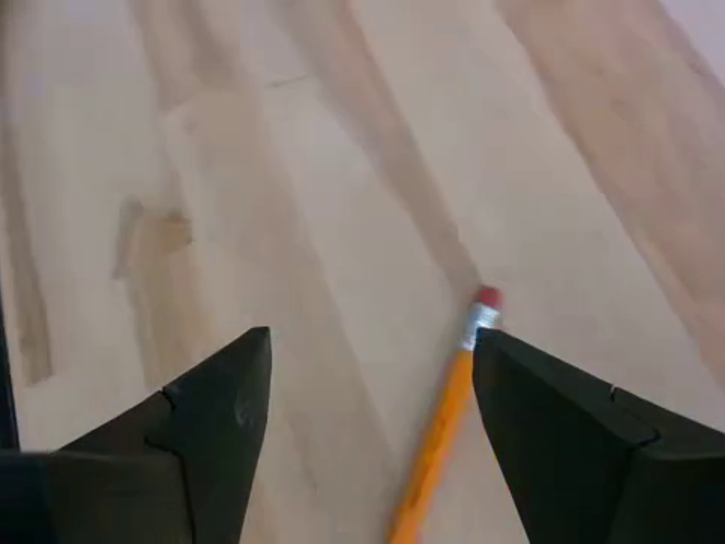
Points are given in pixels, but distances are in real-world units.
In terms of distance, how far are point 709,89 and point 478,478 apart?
0.433 ft

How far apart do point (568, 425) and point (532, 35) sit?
13.9 centimetres

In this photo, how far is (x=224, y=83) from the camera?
0.19m

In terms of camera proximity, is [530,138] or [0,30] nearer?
[530,138]

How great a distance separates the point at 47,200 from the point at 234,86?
0.10 metres

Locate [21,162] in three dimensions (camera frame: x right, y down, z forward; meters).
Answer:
(-0.155, -0.050, 0.213)

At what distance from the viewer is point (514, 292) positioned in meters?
0.15

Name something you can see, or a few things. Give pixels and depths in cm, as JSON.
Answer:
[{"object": "orange pencil", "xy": [440, 428], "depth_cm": 14.4}]

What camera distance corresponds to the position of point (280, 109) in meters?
0.18

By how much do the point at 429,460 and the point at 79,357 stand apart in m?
0.14

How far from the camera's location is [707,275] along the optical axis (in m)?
0.14

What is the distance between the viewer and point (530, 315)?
5.81 inches

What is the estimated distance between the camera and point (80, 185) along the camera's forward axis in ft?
0.66

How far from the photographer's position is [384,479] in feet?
0.48

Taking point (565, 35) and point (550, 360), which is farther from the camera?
point (565, 35)

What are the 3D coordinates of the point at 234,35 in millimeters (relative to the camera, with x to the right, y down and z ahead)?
(-53, -97, 198)

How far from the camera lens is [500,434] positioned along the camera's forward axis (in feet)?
0.31

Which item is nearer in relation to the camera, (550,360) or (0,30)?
(550,360)
